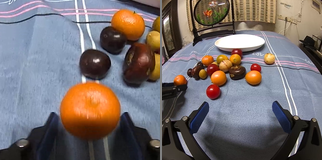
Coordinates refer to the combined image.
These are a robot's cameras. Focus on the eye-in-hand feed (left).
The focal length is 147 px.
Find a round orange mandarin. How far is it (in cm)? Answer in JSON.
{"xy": [90, 110], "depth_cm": 9.3}
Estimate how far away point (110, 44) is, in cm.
15.9
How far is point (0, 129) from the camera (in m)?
0.110
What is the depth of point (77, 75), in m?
0.148
